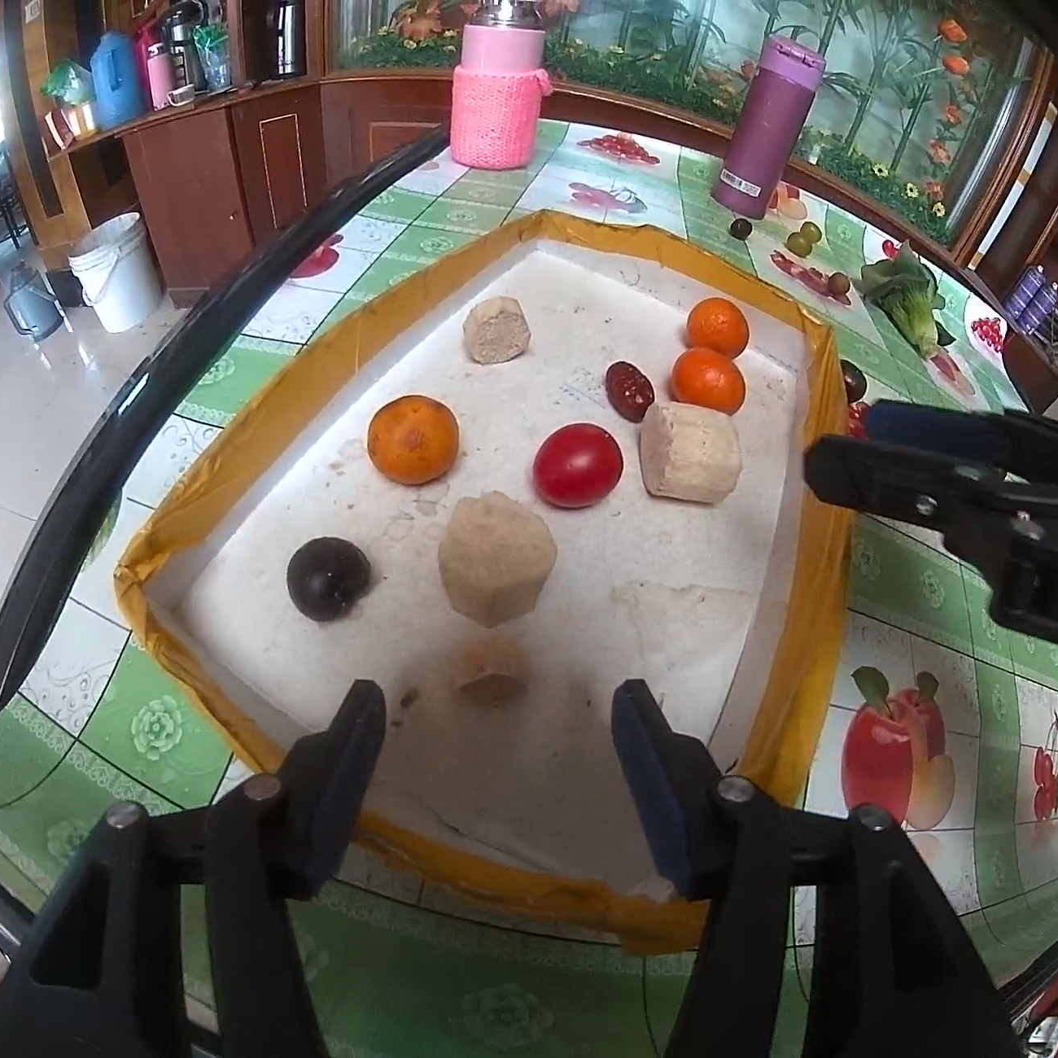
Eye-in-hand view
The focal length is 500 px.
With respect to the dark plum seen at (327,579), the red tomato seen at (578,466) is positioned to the right in the frame.
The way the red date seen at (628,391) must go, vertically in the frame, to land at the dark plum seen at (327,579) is down.
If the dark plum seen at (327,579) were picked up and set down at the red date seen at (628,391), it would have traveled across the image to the right.
